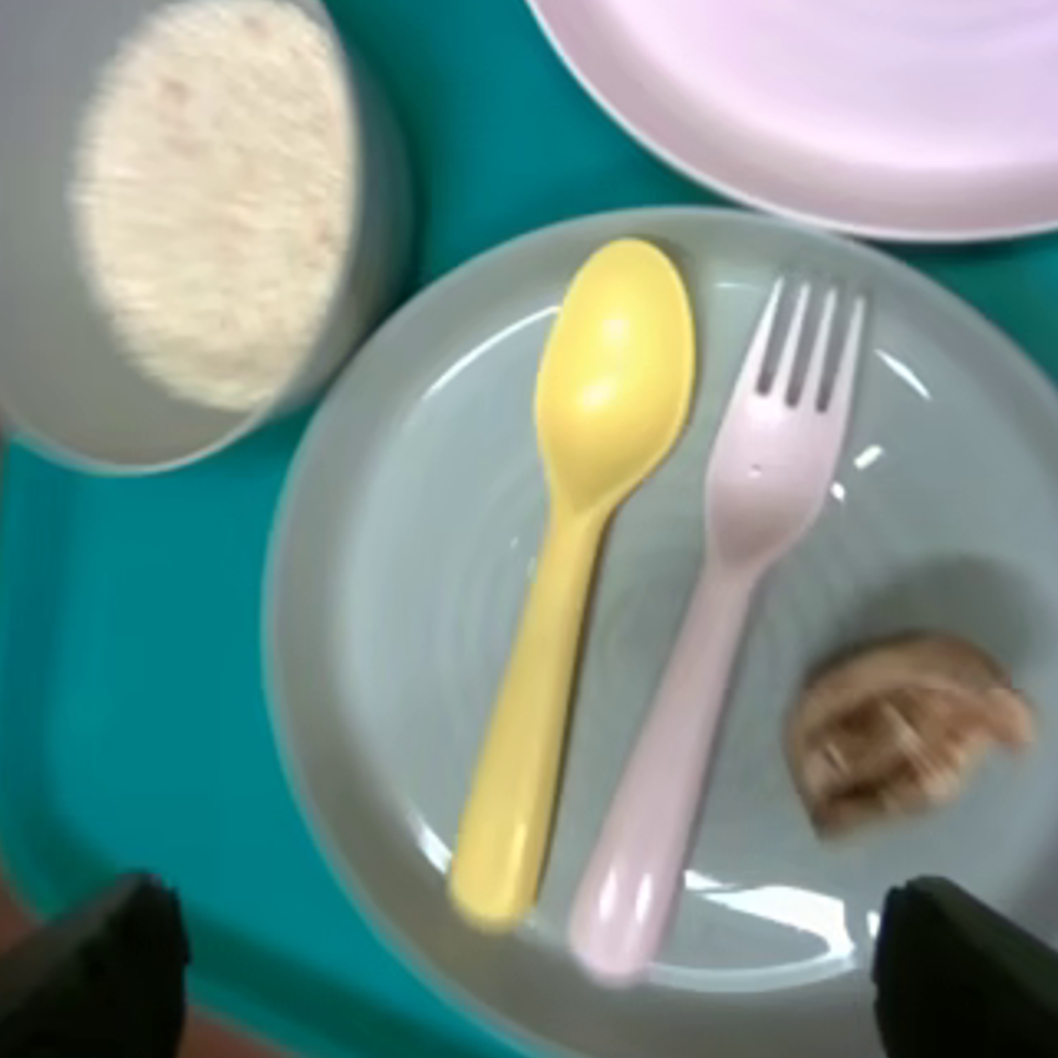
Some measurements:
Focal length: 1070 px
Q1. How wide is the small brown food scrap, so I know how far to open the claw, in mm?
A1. roughly 46 mm

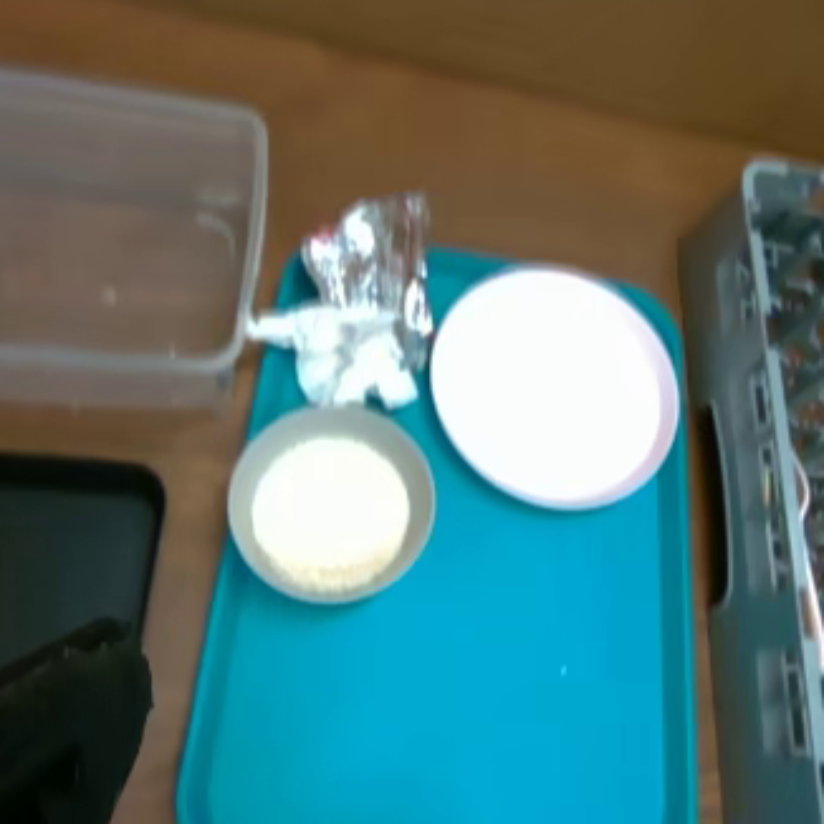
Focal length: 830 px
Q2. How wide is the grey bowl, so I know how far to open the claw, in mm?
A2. roughly 121 mm

